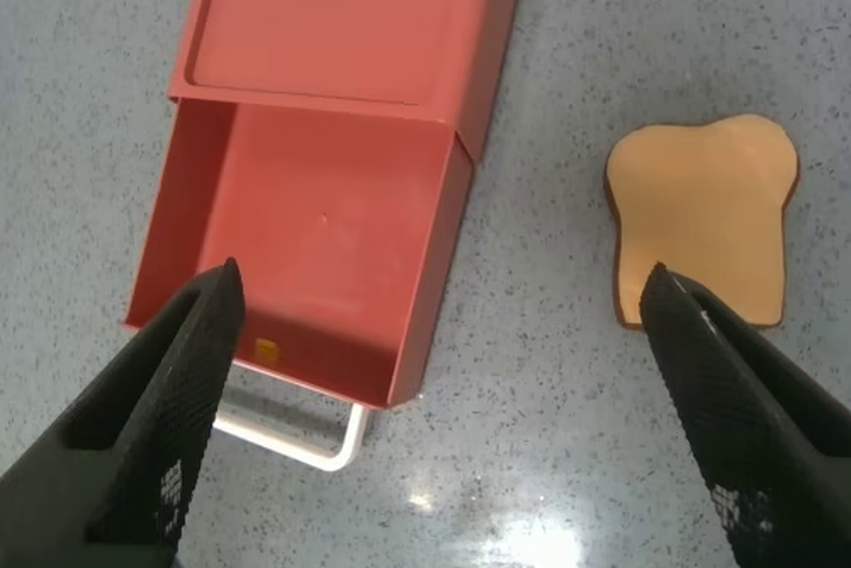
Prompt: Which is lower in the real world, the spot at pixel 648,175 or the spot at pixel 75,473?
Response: It's the spot at pixel 648,175.

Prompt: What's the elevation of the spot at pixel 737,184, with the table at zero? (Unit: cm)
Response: Its height is 2.4 centimetres.

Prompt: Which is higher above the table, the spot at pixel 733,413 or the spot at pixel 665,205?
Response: It's the spot at pixel 733,413.

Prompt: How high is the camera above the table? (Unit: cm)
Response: The camera is at 35.3 centimetres.

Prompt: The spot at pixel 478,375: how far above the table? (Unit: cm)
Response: It's 0.0 centimetres up.

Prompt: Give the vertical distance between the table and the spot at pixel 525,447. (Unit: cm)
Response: It's 0.0 centimetres up.

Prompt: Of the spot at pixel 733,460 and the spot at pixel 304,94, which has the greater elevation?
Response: It's the spot at pixel 733,460.

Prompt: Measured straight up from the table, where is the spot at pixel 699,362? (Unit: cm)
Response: Its height is 24.0 centimetres.

